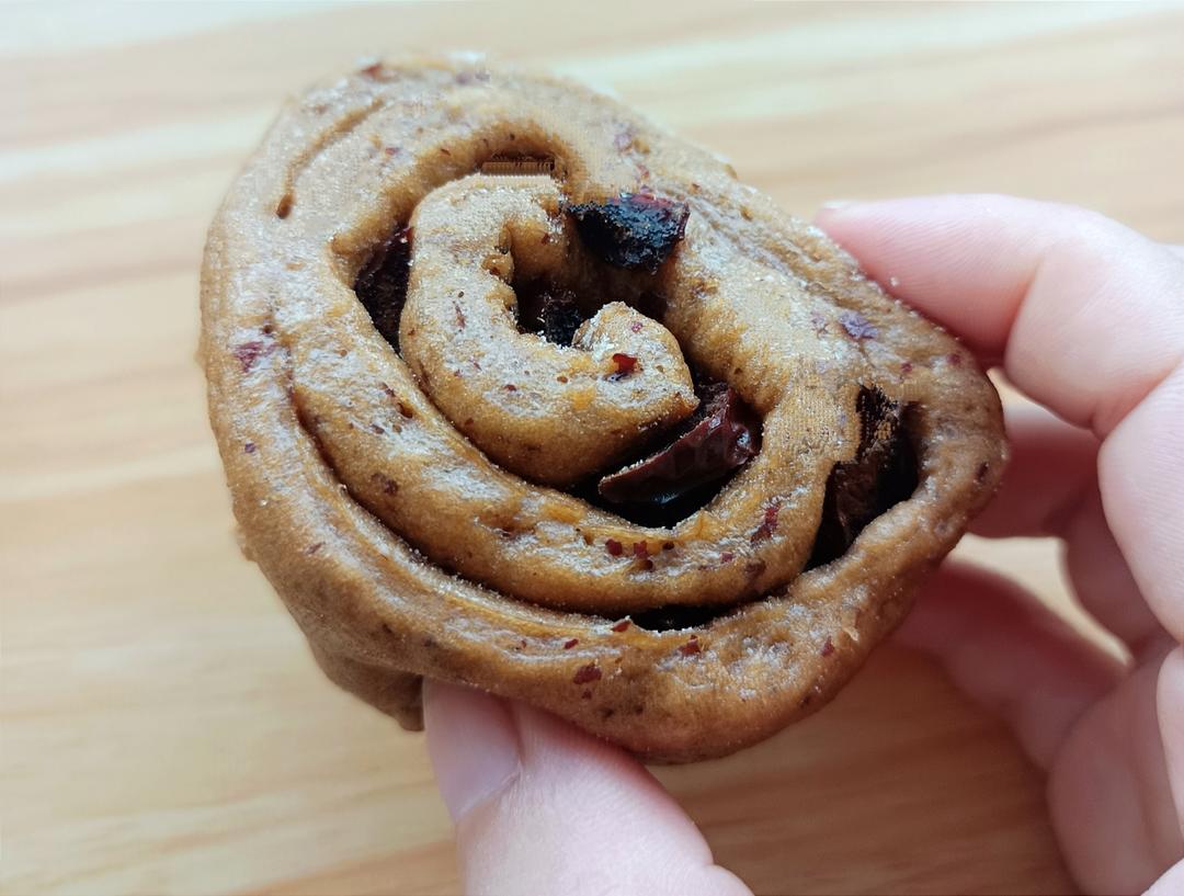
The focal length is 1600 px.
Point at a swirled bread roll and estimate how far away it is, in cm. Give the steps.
Pixel: (568, 414)
Edges: (213, 224), (912, 591)
Apparent span = √((912 - 213)² + (591 - 224)²) = 789 px
Physical span ≈ 7.6 cm
Distance = focal length × physical span / apparent span = 1600 × 7.6 / 789 = 15.4 cm
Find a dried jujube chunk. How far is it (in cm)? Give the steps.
Pixel: (867, 475)
Edges: (829, 560), (898, 401)
Apparent span = √((898 - 829)² + (560 - 401)²) = 173 px
Physical span ≈ 1.7 cm
Distance = focal length × physical span / apparent span = 1600 × 1.7 / 173 = 15.7 cm
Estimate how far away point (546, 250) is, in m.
0.160
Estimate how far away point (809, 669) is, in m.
0.148
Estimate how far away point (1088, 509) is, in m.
0.200
